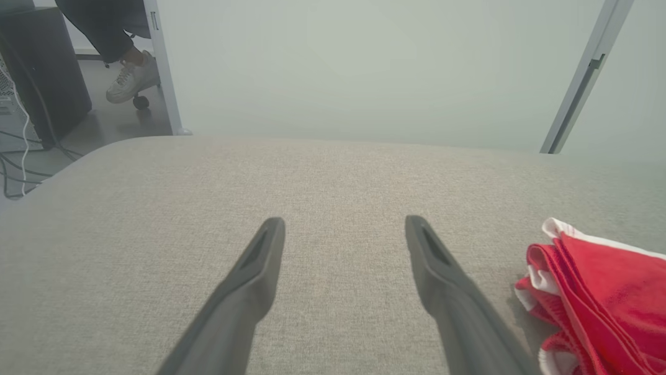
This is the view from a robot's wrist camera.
Between the spot at pixel x=539, y=177 and the spot at pixel x=121, y=332, the one lying at greater depth is the spot at pixel x=539, y=177.
Of the spot at pixel x=91, y=142 and the spot at pixel x=58, y=2, the one sitting further away is the spot at pixel x=91, y=142.
Of the spot at pixel x=472, y=336 and the spot at pixel x=77, y=354, the one farther from the camera is the spot at pixel x=77, y=354.
